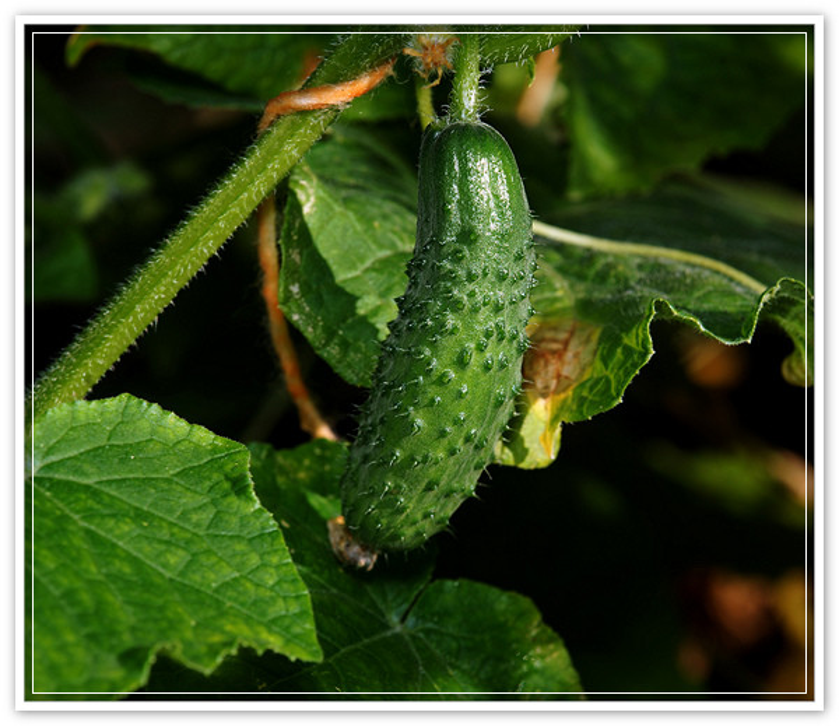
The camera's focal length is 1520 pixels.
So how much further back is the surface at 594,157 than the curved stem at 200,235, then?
16.7 centimetres
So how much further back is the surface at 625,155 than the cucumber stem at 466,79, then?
18.1 centimetres
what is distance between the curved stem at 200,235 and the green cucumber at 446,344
6.4 centimetres
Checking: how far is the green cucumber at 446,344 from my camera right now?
32.3 centimetres
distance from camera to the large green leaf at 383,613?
37.5 centimetres
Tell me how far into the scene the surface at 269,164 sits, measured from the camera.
34.5 centimetres
